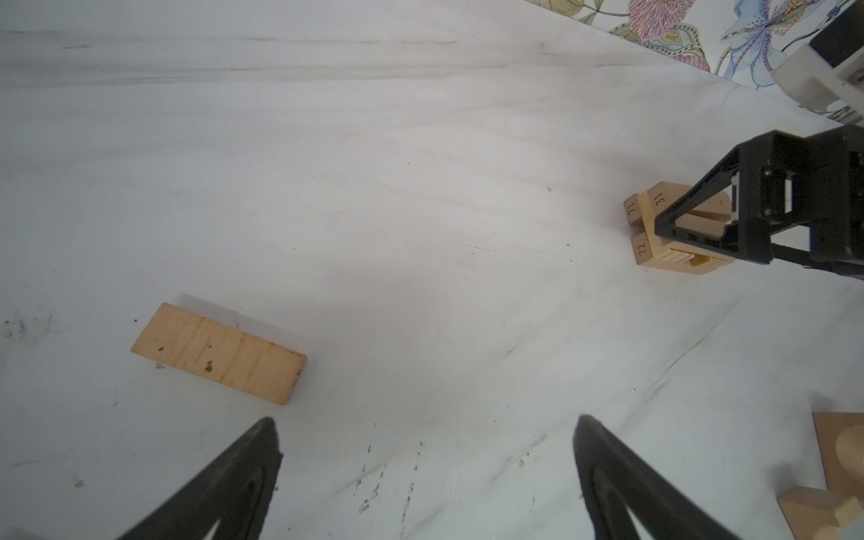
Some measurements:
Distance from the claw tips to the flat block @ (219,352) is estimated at 12.0cm.
